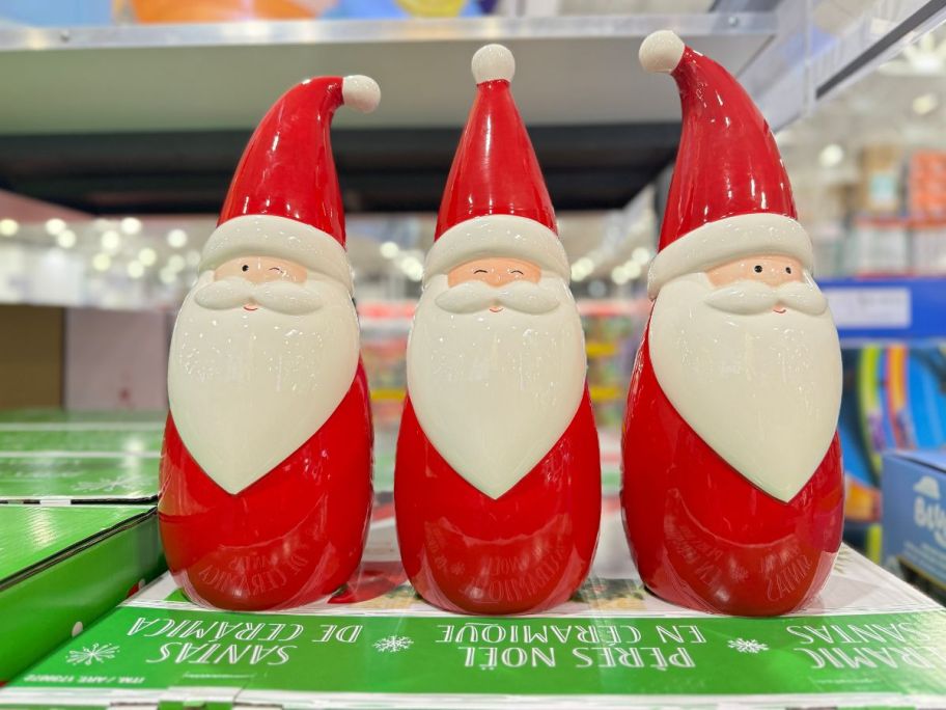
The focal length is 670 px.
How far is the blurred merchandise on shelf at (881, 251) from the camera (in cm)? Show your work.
Edge pixels: (845, 247), (910, 247)
Actual size ≈ 21.5 cm
Size in pixels = 910 − 845 = 65 px
Distance = focal length × actual size ÷ size in pixels = 670 × 21.5 ÷ 65 = 221.6 cm
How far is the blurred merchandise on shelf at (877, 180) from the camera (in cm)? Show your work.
Edge pixels: (880, 144), (880, 216)
Actual size ≈ 23.9 cm
Size in pixels = 216 − 144 = 72 px
Distance = focal length × actual size ÷ size in pixels = 670 × 23.9 ÷ 72 = 222.4 cm
